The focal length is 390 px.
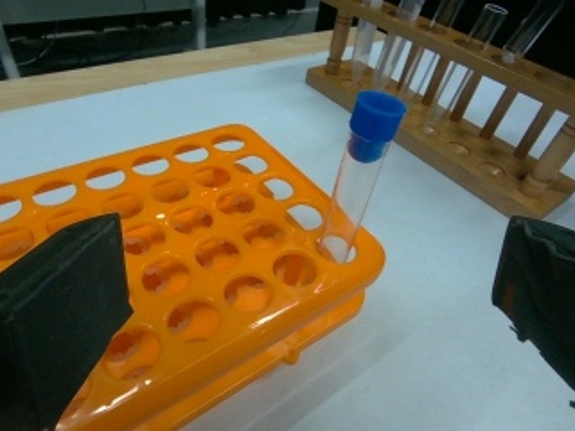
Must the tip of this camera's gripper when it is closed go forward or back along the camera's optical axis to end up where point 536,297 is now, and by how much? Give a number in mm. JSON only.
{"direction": "back", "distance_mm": 38}

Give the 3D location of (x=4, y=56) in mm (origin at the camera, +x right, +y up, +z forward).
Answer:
(-988, 555, 1314)

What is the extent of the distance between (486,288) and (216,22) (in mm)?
2369

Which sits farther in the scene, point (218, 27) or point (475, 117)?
point (218, 27)

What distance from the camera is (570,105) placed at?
0.229 metres

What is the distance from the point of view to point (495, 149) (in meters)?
0.317

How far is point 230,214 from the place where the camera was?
178mm

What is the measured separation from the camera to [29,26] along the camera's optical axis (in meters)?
1.665

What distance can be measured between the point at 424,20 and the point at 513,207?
0.155 m

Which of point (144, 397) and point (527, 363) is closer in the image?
point (144, 397)

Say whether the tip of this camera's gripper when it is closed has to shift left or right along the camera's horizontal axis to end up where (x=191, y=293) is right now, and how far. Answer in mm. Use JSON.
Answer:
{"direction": "left", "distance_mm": 41}

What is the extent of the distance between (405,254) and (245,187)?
11.1 centimetres

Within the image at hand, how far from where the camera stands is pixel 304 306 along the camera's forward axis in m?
0.147

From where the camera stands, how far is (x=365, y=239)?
17.4cm

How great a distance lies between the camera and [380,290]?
21.7 centimetres

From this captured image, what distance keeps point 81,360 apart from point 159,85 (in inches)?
12.78

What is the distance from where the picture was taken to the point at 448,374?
0.610ft

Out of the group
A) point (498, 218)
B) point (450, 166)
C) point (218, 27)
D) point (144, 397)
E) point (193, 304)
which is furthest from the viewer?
point (218, 27)

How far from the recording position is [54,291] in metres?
0.064

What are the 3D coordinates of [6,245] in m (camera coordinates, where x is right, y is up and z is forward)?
(-0.111, -0.012, 0.148)

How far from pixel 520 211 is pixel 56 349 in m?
0.287

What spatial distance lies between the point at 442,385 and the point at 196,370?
11.9cm

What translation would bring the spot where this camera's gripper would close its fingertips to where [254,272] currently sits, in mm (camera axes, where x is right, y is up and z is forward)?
(-19, -14, 39)

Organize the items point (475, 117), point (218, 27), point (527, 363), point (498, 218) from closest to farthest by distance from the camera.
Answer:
1. point (527, 363)
2. point (498, 218)
3. point (475, 117)
4. point (218, 27)

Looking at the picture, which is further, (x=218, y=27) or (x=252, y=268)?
(x=218, y=27)

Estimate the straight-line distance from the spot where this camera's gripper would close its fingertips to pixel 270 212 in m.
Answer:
0.067

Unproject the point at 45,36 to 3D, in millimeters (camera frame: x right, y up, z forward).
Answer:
(-1104, 816, 1728)
